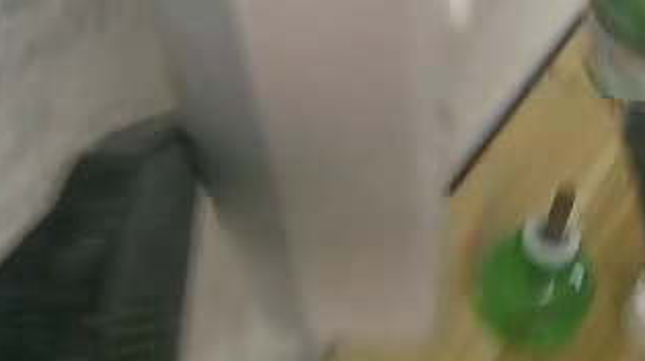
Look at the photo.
1. Camera distance of the green bottle at (x=537, y=279)? Use mm. Leave out the unit.
306
2. Could you tell me the width of the green bottle at (x=537, y=279)? Use mm. Leave out the unit.
47
